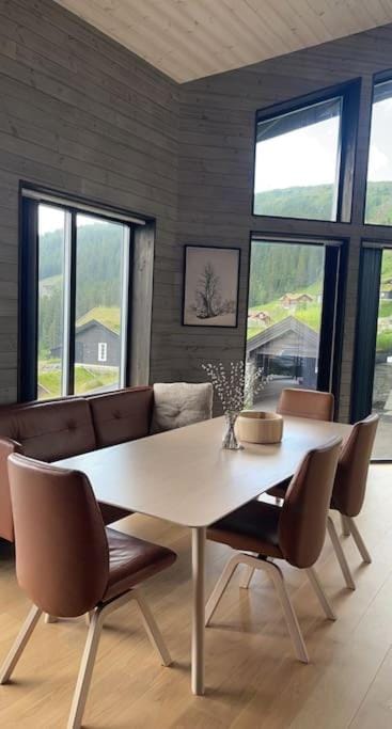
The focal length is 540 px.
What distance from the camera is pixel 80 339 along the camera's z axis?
413cm

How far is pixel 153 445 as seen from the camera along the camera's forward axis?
281 cm

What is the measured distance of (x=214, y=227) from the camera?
473 centimetres

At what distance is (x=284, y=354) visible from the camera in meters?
5.13

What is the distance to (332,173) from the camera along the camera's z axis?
16.6 feet

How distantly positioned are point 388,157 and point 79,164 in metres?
2.95

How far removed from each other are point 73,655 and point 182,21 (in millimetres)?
3714

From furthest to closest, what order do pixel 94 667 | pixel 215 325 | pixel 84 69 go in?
pixel 215 325
pixel 84 69
pixel 94 667

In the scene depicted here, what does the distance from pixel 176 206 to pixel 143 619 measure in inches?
134

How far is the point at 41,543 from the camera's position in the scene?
174 centimetres

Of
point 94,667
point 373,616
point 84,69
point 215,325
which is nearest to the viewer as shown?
point 94,667

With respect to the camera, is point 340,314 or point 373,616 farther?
point 340,314

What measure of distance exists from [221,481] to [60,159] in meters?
2.47

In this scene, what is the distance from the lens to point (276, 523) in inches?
95.6

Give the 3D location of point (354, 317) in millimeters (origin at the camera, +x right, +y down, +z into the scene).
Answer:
(1477, -439, 5070)

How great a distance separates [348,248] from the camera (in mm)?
4984

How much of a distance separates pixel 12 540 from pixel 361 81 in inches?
185

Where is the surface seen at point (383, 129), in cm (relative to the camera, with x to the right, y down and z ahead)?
(173, -217, 500)

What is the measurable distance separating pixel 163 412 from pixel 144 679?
2.19 meters

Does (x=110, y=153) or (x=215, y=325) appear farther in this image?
(x=215, y=325)

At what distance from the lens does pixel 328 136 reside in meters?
5.01

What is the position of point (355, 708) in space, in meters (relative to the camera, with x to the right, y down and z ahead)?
(0.57, 1.24, 1.96)

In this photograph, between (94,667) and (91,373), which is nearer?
(94,667)
